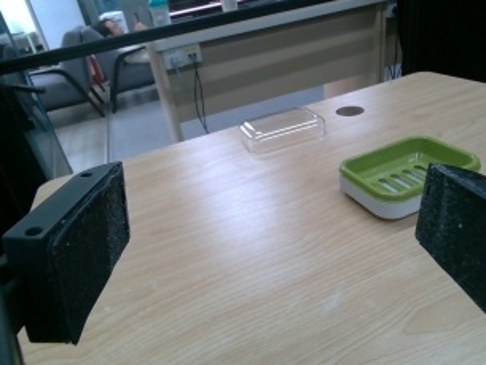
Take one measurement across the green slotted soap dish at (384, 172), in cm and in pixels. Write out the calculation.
True span ≈ 13.6 cm
Edge pixels: (351, 196), (471, 153)
Span in the image = √((471 − 351)² + (196 − 153)²) = 127 px
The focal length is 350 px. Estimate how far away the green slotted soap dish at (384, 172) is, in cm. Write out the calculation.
Distance = focal length × true span / span in the image = 350 × 13.6 / 127 = 37.5 cm
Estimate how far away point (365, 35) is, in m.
1.64
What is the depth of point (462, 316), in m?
0.25
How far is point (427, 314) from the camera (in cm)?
25.5
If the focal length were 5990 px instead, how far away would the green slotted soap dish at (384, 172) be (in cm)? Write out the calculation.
Distance = focal length × true span / span in the image = 5990 × 13.6 / 127 = 641.4 cm
